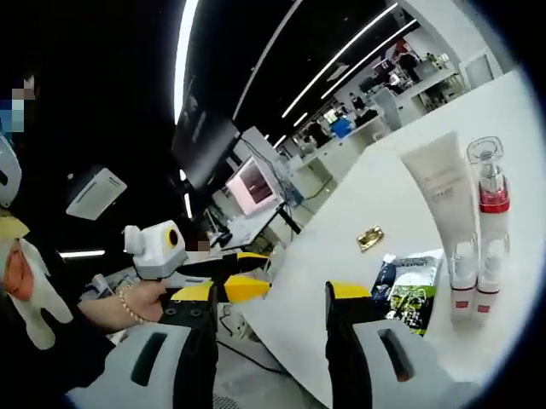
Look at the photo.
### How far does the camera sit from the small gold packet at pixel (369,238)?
about 364 millimeters

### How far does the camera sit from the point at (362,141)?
about 2369 millimeters

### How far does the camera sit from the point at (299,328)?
about 284 millimeters

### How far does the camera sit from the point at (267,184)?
about 782 millimeters

